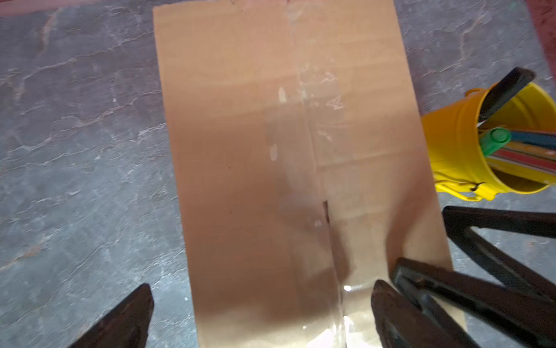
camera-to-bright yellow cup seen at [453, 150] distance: 215 mm.
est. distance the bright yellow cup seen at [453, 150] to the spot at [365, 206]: 159 mm.
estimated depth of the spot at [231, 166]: 103 mm.
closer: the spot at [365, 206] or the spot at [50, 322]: The spot at [365, 206].
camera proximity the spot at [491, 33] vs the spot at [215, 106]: The spot at [215, 106].
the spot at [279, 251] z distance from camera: 103 mm.
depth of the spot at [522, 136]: 205 mm.
